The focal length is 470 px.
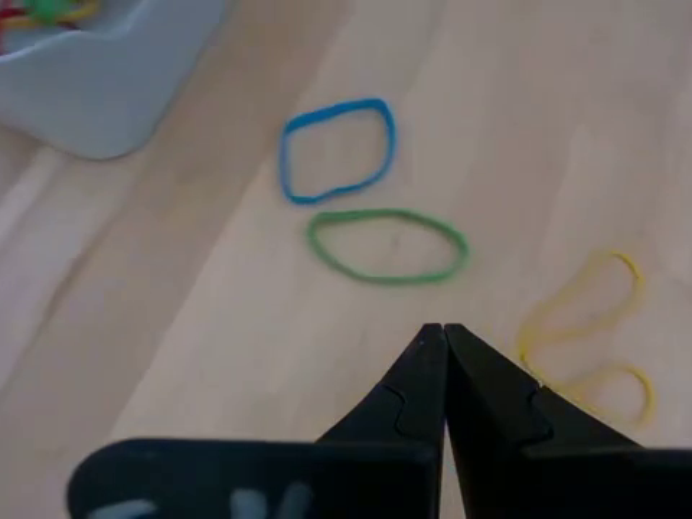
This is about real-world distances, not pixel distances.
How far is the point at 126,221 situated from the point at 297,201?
78mm

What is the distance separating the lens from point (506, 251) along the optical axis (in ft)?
0.723

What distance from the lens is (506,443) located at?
5.9 cm

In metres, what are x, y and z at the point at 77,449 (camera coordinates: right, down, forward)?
(-0.108, 0.077, 0.195)

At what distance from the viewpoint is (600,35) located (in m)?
0.254

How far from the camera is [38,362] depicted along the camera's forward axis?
0.668 ft

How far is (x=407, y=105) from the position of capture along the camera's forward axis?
9.42 inches

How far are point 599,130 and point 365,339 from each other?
0.547 feet

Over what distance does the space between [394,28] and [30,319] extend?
22.3 centimetres

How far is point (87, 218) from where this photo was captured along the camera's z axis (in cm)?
22.0

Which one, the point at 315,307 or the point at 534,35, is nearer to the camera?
the point at 315,307

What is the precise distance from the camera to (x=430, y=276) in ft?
0.706

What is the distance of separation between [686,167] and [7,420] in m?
0.340

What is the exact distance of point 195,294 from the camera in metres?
0.212

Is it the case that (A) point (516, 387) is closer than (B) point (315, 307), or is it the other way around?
(A) point (516, 387)

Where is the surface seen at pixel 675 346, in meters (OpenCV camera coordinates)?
(0.158, 0.042, 0.210)

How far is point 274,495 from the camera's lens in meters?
0.036

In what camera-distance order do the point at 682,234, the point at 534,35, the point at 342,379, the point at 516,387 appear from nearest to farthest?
the point at 516,387 → the point at 342,379 → the point at 682,234 → the point at 534,35

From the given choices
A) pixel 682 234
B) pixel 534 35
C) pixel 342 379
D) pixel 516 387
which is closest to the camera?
pixel 516 387

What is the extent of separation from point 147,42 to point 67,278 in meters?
0.106

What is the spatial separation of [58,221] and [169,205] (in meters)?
0.048

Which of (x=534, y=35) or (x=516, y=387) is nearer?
(x=516, y=387)

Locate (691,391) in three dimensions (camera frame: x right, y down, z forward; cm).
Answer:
(16.2, 6.2, 20.4)
